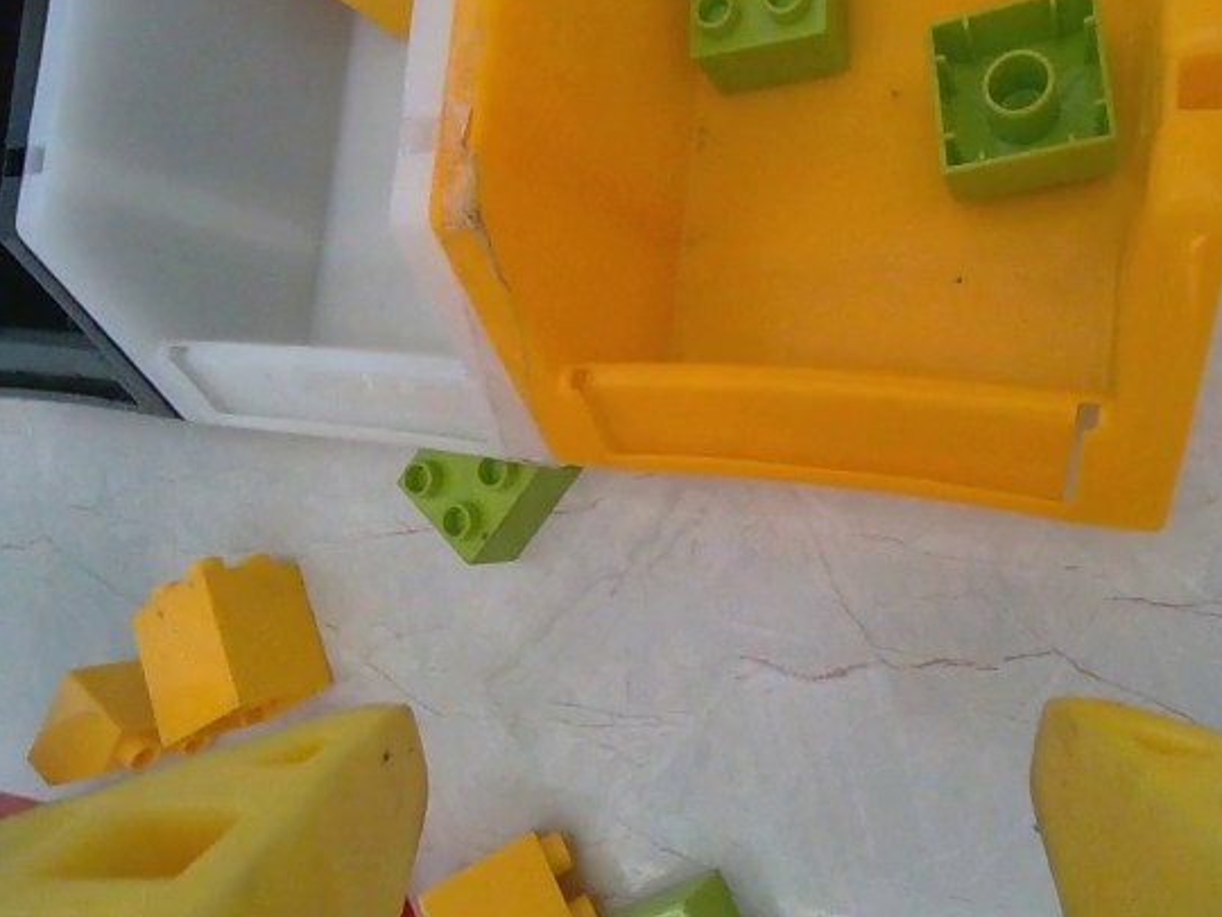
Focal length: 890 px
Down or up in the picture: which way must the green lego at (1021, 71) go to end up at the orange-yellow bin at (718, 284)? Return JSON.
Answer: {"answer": "down"}
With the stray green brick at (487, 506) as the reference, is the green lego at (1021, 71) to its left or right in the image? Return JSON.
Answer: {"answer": "right"}
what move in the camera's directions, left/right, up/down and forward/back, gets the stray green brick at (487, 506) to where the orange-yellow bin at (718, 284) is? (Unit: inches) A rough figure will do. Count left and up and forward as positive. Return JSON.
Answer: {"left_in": -2, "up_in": 2, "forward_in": 0}
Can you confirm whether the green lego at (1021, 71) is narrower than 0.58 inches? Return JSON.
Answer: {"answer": false}
